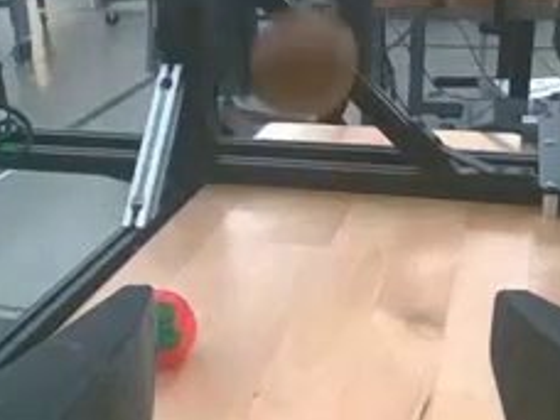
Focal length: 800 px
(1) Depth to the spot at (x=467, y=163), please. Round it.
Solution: 0.67 metres
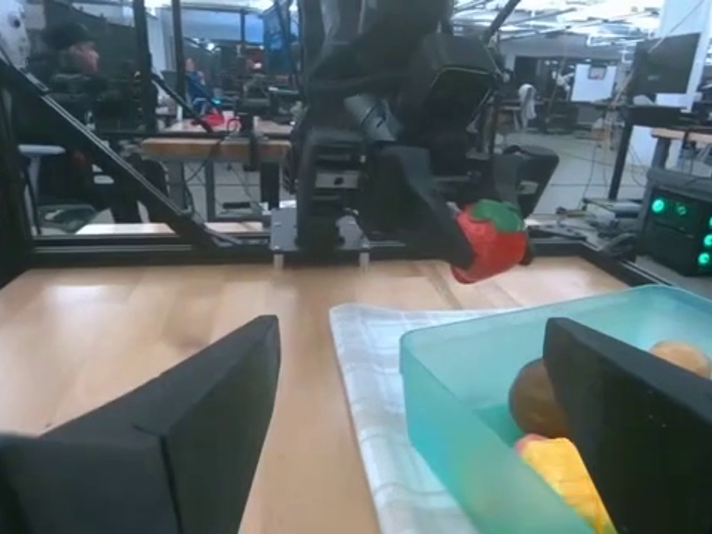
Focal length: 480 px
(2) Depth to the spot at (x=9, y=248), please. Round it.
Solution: 0.54 metres
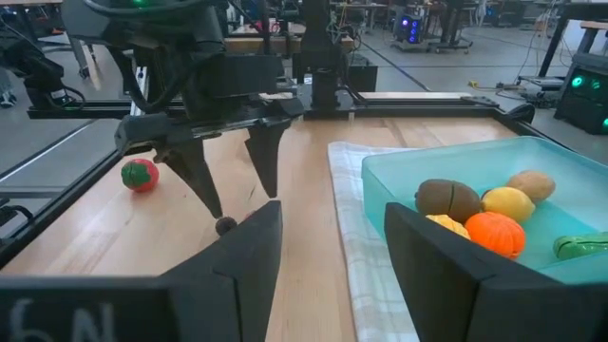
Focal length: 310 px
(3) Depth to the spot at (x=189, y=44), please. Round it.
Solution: 0.26 metres
